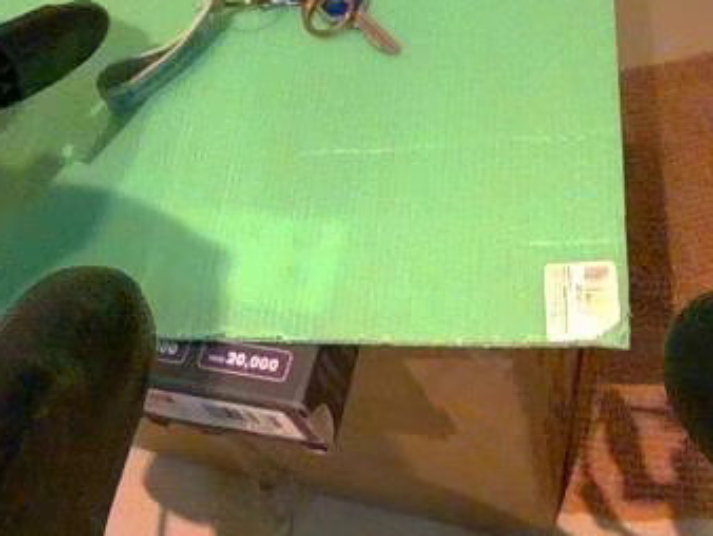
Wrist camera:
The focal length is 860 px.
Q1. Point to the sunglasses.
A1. I can't see the sunglasses here.

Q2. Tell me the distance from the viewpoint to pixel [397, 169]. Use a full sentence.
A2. The camera sees pixel [397, 169] at a depth of 316 millimeters.

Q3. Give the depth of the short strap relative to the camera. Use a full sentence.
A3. The camera is separated from the short strap by 363 millimeters.

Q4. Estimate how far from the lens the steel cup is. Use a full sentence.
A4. The camera can't see the steel cup from here.

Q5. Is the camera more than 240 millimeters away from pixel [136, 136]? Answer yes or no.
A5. yes

